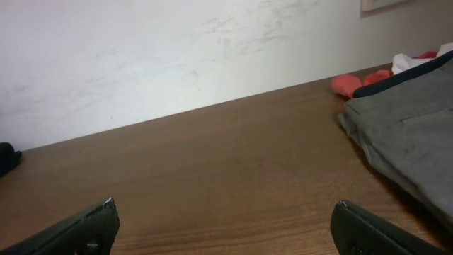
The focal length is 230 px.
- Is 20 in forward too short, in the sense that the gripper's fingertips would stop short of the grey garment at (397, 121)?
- No.
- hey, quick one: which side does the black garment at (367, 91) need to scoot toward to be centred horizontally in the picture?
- Left.
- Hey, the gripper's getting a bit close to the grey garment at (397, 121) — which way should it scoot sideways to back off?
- Left.
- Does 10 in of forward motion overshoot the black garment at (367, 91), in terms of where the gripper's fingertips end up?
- No.
